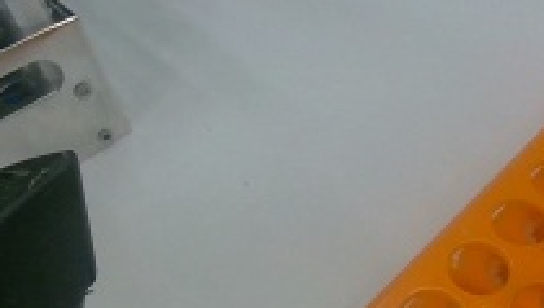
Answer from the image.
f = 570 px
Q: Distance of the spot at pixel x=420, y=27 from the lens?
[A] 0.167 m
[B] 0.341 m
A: B
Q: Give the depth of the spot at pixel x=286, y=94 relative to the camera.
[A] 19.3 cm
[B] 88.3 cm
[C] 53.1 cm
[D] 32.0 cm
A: D
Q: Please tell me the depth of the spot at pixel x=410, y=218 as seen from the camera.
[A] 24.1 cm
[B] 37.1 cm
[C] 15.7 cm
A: A
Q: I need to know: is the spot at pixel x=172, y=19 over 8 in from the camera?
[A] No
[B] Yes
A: B
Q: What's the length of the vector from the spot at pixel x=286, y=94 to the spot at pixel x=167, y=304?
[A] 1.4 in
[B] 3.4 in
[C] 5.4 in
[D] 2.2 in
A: C
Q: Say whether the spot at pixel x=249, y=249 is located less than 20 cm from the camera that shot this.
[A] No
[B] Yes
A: A
